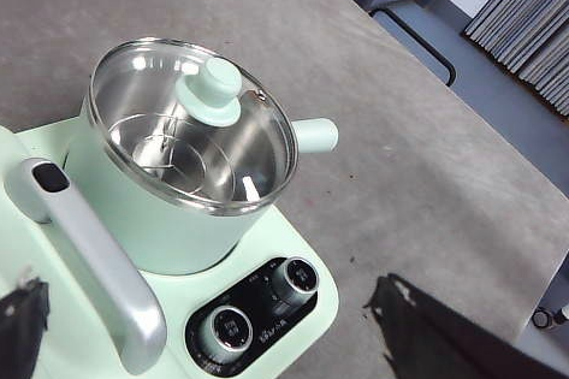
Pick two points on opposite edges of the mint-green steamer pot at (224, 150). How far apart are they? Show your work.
Physical size ≈ 15.3 cm
Opposite edges: (100, 62), (258, 217)
Size in the image = √((258 − 100)² + (217 − 62)²) = 221 px
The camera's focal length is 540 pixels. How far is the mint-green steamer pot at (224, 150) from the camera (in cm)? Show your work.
Depth = focal length × physical size / size in the image = 540 × 15.3 / 221 = 37.4 cm
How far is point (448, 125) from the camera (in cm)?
84.3
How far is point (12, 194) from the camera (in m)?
0.342
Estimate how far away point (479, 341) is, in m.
0.089
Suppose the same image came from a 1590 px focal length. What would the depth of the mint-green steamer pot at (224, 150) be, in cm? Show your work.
Depth = focal length × physical size / size in the image = 1590 × 15.3 / 221 = 110.1 cm
